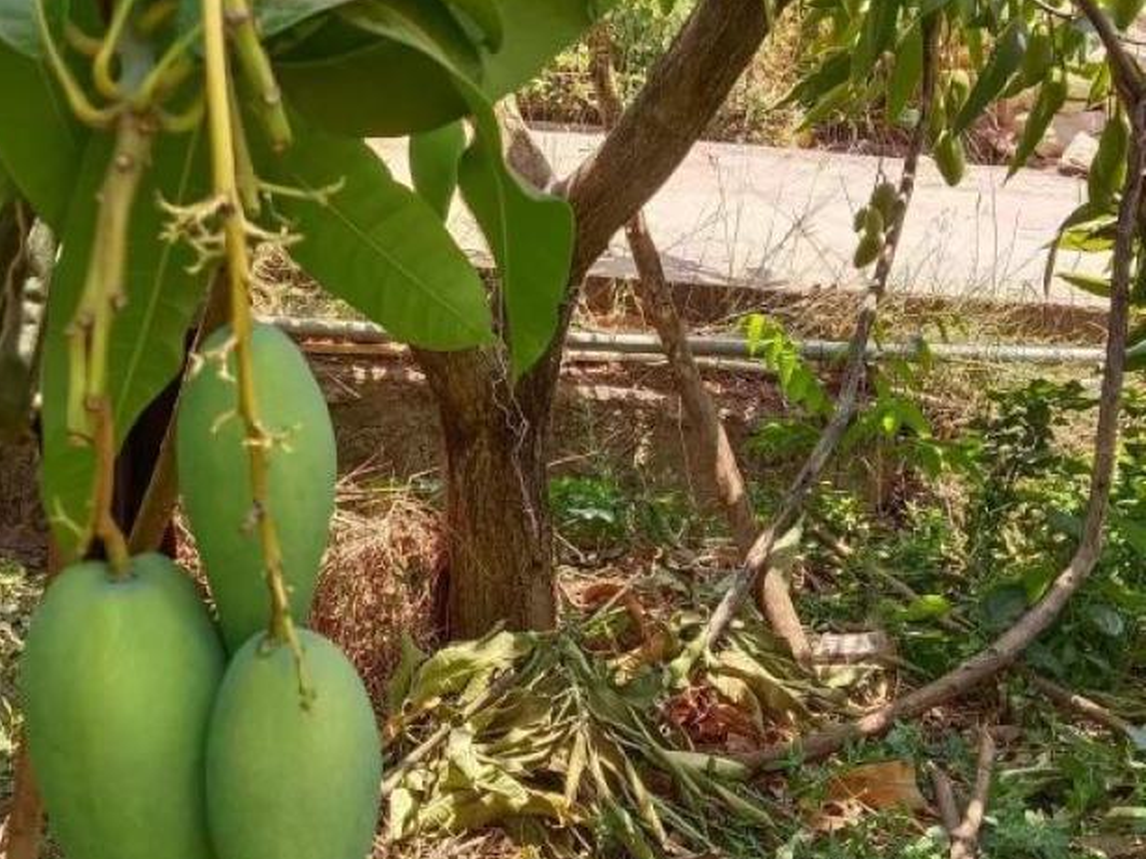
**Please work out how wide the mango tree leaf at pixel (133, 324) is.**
About 50 millimeters across.

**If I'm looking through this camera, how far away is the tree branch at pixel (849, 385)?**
The camera is 2921 millimeters from the tree branch at pixel (849, 385).

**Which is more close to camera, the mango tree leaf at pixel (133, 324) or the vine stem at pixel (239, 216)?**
That's the vine stem.

